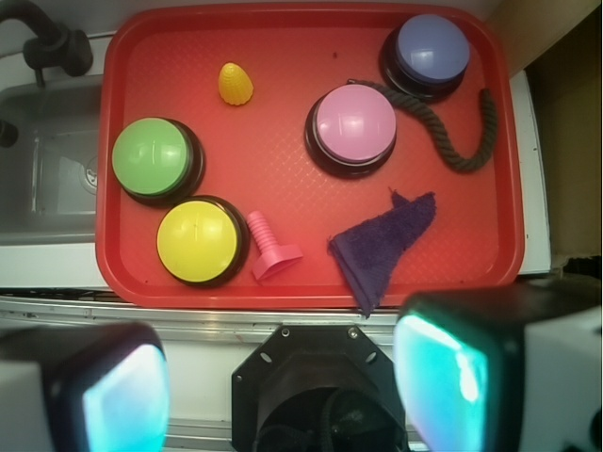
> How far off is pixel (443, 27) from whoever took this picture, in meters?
0.29 m
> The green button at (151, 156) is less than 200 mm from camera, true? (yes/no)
No
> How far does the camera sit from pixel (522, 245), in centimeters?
29 cm
